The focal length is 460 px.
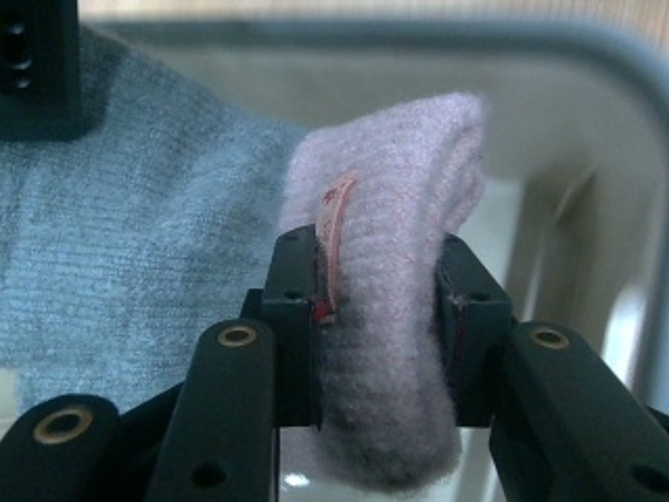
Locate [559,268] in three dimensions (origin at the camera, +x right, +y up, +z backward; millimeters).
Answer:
(87, -7, -176)

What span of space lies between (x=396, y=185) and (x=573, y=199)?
0.117 meters

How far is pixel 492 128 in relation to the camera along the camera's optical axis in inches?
6.09

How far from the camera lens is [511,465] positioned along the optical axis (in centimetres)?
6.7

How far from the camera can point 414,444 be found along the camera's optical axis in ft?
0.259

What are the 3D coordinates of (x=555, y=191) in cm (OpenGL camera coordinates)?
(8.5, 2.3, -17.7)

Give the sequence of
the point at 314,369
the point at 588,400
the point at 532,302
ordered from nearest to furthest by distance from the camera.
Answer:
the point at 588,400
the point at 314,369
the point at 532,302

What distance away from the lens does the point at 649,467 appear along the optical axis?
0.160 feet

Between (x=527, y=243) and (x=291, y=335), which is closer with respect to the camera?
(x=291, y=335)

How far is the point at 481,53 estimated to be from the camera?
124 mm

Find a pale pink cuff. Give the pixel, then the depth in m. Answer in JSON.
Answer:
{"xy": [404, 166], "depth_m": 0.091}

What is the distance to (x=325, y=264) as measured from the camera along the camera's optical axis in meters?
0.091

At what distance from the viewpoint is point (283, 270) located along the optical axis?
3.23 inches

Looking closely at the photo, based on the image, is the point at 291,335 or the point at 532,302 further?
the point at 532,302

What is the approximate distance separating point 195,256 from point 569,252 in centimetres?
14.1

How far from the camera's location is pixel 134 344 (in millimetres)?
105

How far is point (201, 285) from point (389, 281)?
5.0 centimetres

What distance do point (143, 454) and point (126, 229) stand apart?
73 mm
